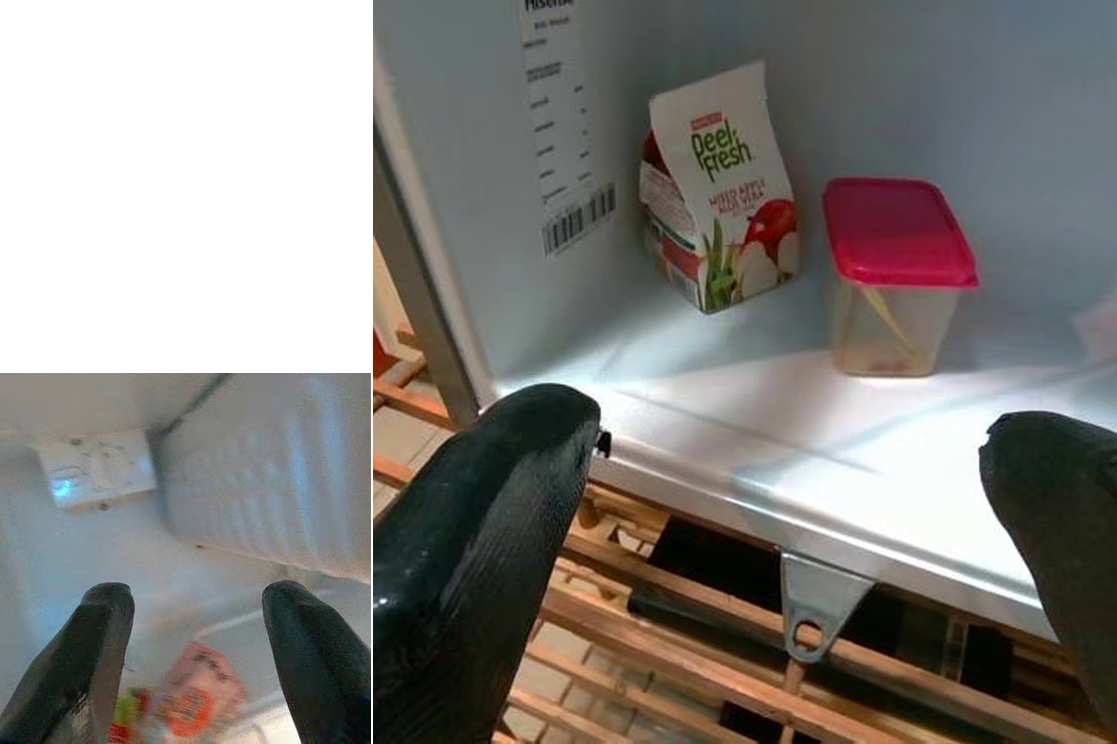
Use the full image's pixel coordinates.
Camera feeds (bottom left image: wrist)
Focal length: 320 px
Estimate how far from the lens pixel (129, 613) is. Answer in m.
0.095 m
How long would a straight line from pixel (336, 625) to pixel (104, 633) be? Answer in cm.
5.2 cm
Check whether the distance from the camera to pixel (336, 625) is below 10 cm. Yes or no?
yes
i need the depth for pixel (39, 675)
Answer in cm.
6.1 cm
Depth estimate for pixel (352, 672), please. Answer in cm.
6.3 cm
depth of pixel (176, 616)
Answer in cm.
30.7 cm
